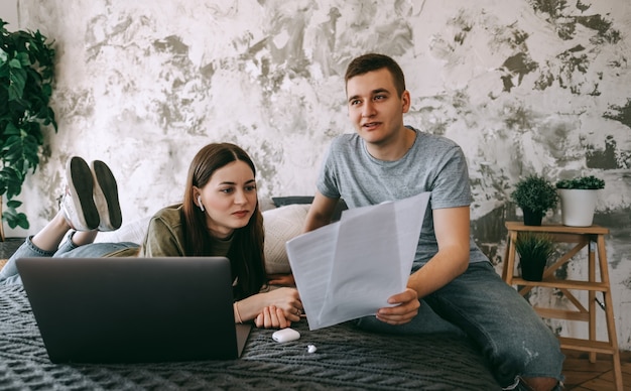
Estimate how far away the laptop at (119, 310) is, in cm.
76.7
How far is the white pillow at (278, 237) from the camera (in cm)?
172.6
